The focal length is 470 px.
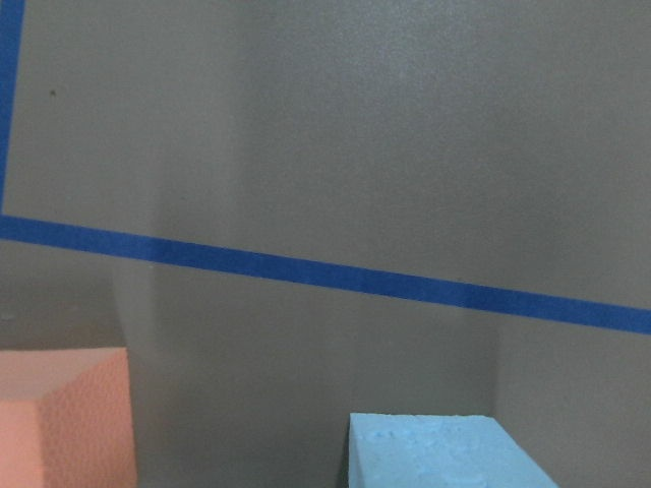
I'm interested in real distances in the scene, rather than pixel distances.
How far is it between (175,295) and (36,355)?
60mm

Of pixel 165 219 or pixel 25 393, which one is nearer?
pixel 25 393

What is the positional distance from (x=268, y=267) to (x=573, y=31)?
15.2 cm

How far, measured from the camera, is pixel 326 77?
0.612ft

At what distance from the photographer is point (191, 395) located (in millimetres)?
196

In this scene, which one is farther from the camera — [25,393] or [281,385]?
[281,385]

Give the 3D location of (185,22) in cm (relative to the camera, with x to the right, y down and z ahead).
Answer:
(-5.6, -8.7, 18.7)

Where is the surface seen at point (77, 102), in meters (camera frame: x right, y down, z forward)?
(-0.100, -0.057, 0.190)

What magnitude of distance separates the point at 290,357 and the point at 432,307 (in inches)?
2.44

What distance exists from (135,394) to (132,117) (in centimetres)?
11.5

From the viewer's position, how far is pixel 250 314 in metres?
0.19

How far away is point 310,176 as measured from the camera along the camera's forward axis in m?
0.19

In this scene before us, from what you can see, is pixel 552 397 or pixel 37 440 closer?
pixel 37 440

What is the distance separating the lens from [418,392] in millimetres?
194

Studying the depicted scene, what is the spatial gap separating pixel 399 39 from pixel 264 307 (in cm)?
12.0

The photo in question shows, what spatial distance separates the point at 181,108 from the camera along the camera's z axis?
0.19 m

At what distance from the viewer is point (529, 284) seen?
19.0cm

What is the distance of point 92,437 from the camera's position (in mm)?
166

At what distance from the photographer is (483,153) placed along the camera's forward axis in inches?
7.35

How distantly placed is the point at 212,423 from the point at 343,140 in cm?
12.9

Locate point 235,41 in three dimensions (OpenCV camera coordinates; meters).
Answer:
(-0.036, -0.080, 0.186)
